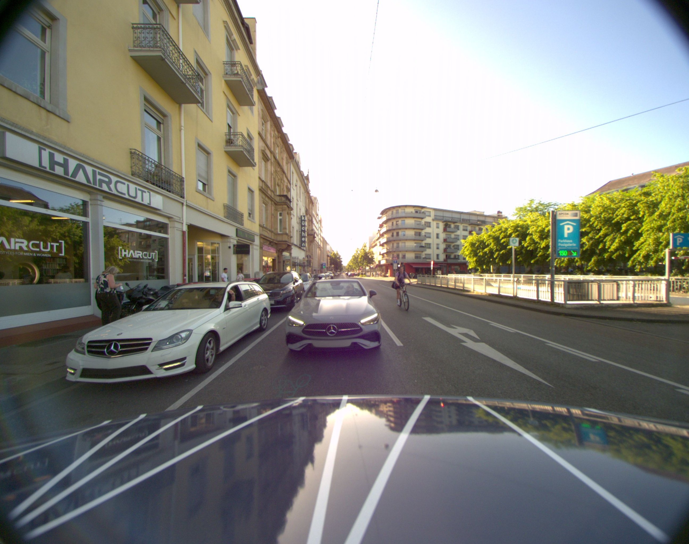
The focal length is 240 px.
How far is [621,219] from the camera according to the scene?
55.9 ft

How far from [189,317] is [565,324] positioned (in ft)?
34.1

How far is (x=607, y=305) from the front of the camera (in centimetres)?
1150

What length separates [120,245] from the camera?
11051 mm

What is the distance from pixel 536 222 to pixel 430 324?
2717 cm

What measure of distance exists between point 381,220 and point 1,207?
218ft

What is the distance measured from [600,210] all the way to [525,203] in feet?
87.8

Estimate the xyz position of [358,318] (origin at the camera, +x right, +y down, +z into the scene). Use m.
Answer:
(0.24, 0.81, 4.51)

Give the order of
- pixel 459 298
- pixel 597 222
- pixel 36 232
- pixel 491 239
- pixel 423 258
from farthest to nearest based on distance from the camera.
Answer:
pixel 423 258 > pixel 491 239 > pixel 597 222 > pixel 459 298 > pixel 36 232

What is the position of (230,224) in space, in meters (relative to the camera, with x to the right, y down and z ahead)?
(-6.68, -2.87, 13.95)

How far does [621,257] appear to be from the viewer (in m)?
17.8

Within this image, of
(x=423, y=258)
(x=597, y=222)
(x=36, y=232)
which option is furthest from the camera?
(x=423, y=258)

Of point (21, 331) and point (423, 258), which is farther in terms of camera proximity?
point (423, 258)

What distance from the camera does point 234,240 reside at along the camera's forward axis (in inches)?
577

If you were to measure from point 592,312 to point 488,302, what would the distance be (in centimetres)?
409

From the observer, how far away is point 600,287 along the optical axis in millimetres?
9407

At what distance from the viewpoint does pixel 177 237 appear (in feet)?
32.1

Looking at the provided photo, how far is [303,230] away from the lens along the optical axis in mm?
36118

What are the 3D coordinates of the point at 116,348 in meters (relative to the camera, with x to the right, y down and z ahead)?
(-3.07, 0.99, 3.23)

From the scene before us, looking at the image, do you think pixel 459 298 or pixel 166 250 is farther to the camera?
pixel 459 298

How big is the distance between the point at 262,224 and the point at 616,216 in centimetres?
2712

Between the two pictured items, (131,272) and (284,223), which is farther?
(284,223)

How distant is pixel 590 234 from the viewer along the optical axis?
19.7 m
